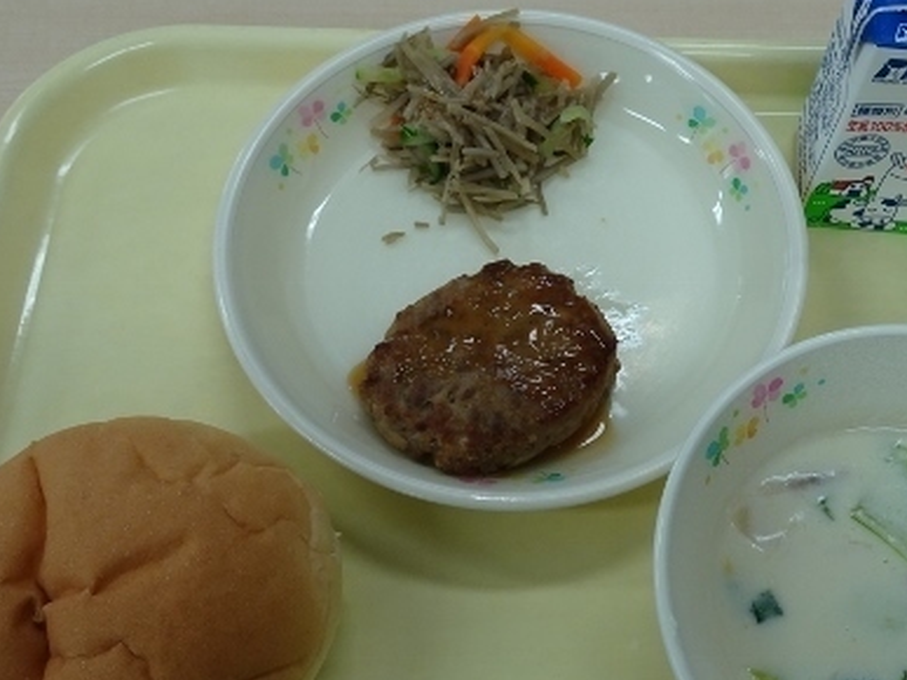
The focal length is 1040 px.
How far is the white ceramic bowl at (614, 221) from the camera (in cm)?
31.6
